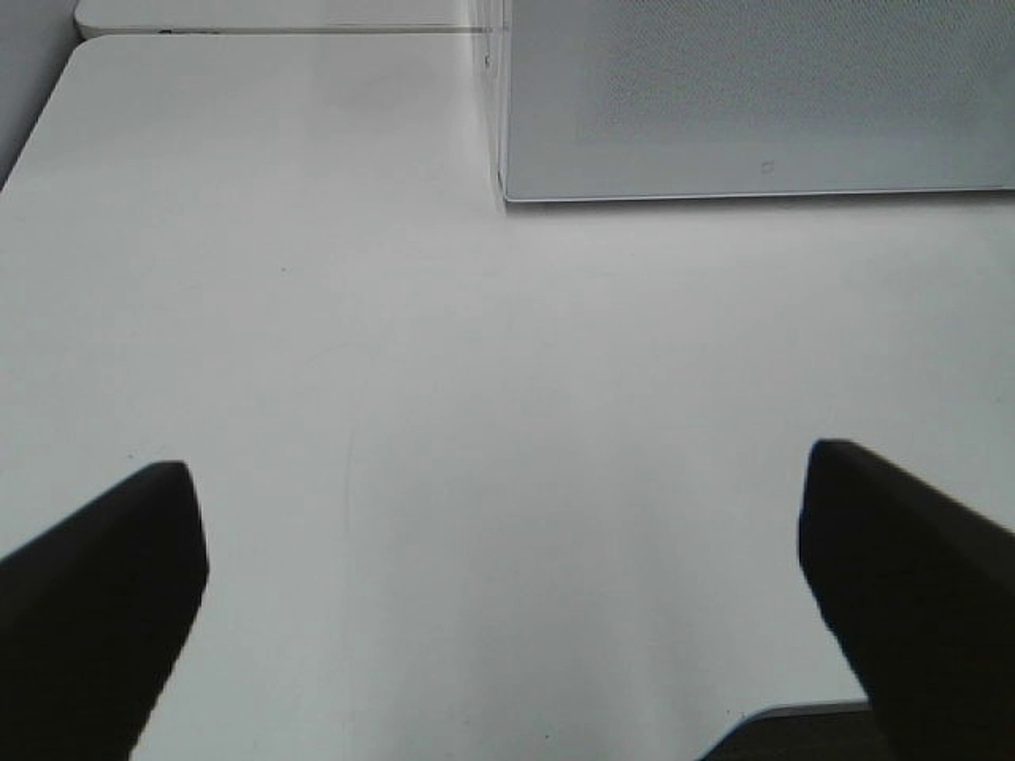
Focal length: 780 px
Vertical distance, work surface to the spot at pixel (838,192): 0.6 inches
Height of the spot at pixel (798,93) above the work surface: 3.7 inches
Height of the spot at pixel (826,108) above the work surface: 3.3 inches
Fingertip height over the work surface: 10.0 inches
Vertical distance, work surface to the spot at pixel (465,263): 0.0 inches
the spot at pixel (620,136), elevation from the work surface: 2.6 inches
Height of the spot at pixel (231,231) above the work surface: 0.0 inches
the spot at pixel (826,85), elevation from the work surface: 3.9 inches
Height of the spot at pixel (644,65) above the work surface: 4.6 inches
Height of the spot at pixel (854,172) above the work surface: 1.3 inches
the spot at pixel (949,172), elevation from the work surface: 1.2 inches
